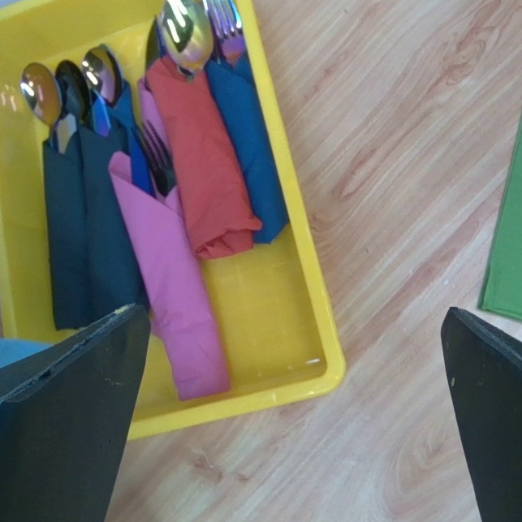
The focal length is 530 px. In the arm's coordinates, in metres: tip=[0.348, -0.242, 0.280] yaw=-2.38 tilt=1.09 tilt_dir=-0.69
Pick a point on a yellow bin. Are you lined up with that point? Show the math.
Yellow bin: at (308, 359)
Where the gripper would land if lowered straight down: (370, 348)
Error right in the image ≈ -0.048 m
Error up in the image ≈ -0.008 m
Image right, in the arm's axes = (cos(yaw), sin(yaw)) = (cos(-2.38), sin(-2.38)) = (-0.724, -0.690)
Image up, in the arm's axes = (-sin(yaw), cos(yaw)) = (0.690, -0.724)
Move = error right × image right + error up × image up = -0.048 × (-0.724, -0.690) + (-0.008) × (0.690, -0.724) = (0.029, 0.039) m
Target = tip + move = (0.348, -0.242) + (0.029, 0.039) = (0.377, -0.203) m
Length of the move = √(0.029² + 0.039²) = 0.049 m
Lined up (within 0.02 m)? 0.049 ≥ 0.02, so no
